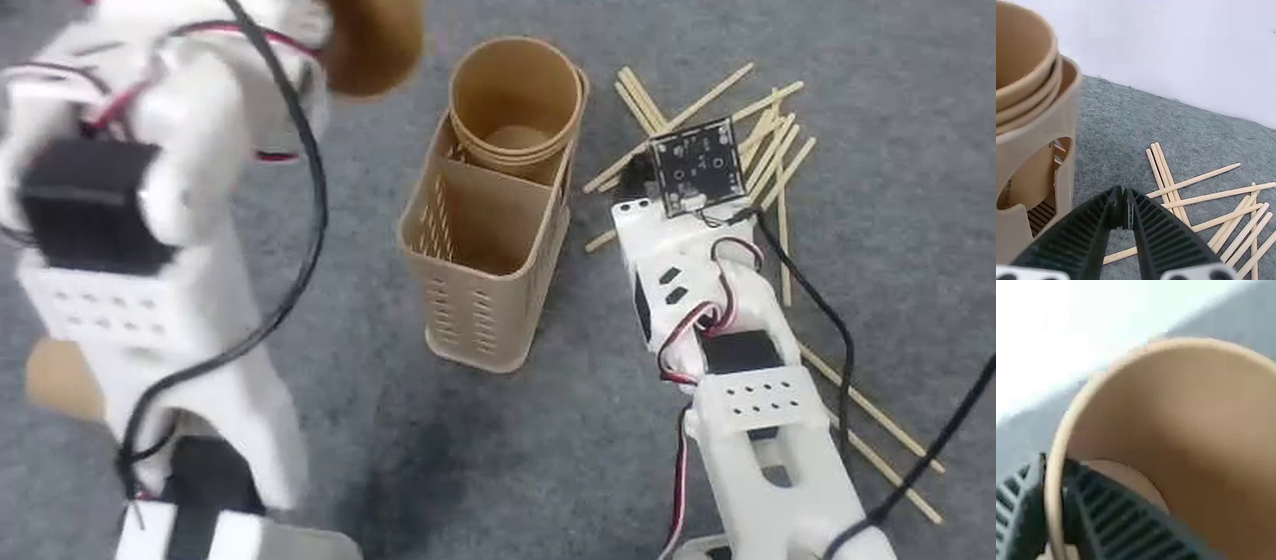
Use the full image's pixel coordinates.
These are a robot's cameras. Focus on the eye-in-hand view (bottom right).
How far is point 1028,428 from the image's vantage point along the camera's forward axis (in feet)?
1.573

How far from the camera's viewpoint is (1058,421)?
47.7cm

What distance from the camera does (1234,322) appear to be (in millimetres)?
498

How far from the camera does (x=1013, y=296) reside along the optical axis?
45.6 centimetres

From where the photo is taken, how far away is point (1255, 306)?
1.649 ft

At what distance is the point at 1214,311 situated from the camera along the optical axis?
50.8 centimetres

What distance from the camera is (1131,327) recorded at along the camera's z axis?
1.732 feet

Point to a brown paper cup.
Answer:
[1232, 470]
